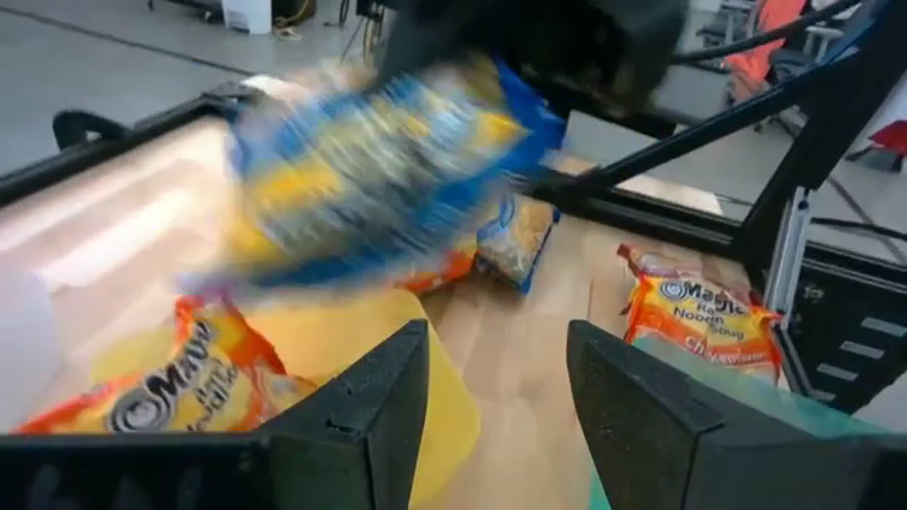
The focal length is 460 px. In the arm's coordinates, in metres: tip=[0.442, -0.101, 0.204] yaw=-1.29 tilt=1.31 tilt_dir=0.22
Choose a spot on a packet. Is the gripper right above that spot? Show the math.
Packet: at (706, 318)
Spot straight below the gripper: below the image
Error right in the image ≈ 0.217 m
Error up in the image ≈ 0.190 m
Image right, in the arm's axes = (cos(yaw), sin(yaw)) = (cos(-1.29), sin(-1.29)) = (0.277, -0.961)
Image up, in the arm's axes = (-sin(yaw), cos(yaw)) = (0.961, 0.277)
Move = error right * image right + error up * image up = 0.217 * (0.277, -0.961) + 0.190 * (0.961, 0.277) = (0.243, -0.156) m
Target = tip + move = (0.442, -0.101) + (0.243, -0.156) = (0.685, -0.257) m
Distance to move = sqrt(0.243^2 + (-0.156)^2) = 0.289 m
Lined up (within 0.02 m)? 0.289 >= 0.02, so no
